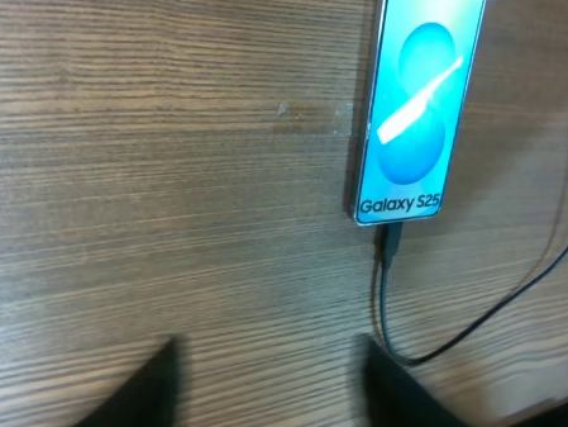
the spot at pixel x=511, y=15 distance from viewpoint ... 258 mm
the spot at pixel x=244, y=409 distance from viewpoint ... 286 mm
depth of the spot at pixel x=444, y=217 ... 299 mm
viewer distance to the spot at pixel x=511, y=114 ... 290 mm
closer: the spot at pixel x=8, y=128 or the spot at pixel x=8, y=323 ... the spot at pixel x=8, y=128
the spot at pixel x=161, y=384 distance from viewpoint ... 70 mm
